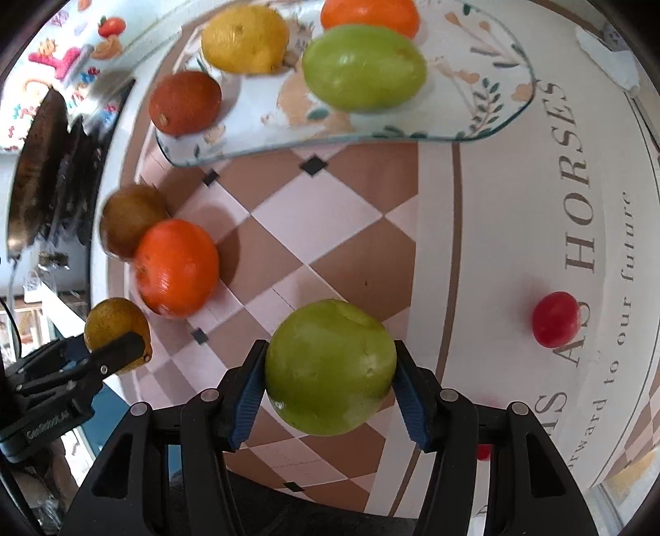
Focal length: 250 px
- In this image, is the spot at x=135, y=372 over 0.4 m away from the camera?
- No
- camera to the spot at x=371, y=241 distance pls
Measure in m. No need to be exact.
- The depth is 0.13 m.
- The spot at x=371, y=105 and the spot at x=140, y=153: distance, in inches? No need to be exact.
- Around 10 in, point to point.
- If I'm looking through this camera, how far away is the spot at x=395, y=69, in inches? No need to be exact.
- Estimated at 3 in.
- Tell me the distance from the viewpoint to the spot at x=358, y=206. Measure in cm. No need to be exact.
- That's 13 cm.
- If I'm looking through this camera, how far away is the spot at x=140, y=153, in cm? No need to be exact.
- Close to 20 cm.
